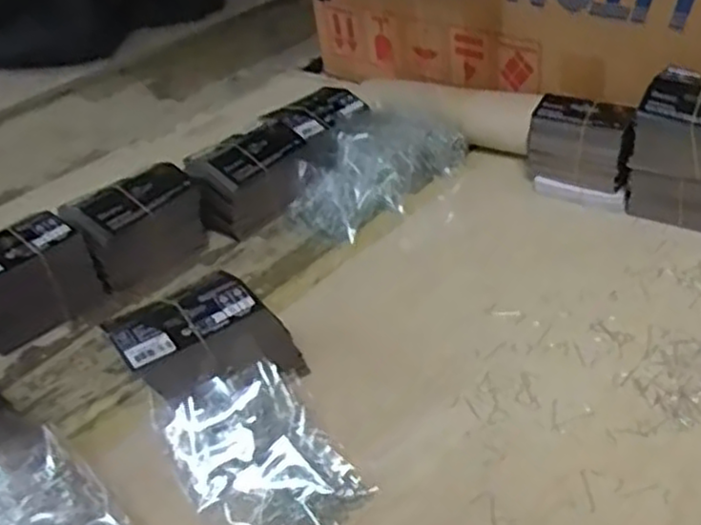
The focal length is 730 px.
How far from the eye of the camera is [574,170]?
0.724 meters

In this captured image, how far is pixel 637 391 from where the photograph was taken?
51.2 cm

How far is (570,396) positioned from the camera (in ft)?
1.696

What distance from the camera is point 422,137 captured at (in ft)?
2.537

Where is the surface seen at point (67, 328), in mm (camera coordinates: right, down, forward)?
(-237, 59, 674)

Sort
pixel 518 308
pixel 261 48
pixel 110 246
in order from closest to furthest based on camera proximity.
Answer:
pixel 518 308 → pixel 110 246 → pixel 261 48

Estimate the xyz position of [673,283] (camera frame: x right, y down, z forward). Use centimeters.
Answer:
(28.6, 1.8, 61.0)

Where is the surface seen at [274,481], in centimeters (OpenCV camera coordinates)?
(-4.7, 14.2, 47.7)

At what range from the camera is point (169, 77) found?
3.665 ft

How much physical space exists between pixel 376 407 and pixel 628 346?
20.6cm

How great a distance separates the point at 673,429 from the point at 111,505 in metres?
0.375

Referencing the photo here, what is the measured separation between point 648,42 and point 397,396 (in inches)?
18.54

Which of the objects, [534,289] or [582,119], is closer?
[534,289]

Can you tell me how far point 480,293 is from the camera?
2.046ft

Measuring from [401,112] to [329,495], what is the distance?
45.6 cm

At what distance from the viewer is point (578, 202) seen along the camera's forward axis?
740 mm

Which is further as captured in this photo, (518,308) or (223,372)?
(518,308)

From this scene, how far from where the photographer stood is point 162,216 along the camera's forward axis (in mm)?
701

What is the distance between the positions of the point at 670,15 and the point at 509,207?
25.1cm

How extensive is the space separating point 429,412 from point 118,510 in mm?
213

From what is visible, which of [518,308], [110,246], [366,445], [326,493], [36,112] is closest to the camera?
[326,493]

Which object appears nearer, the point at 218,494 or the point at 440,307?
the point at 218,494

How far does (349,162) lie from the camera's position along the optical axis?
0.757 m
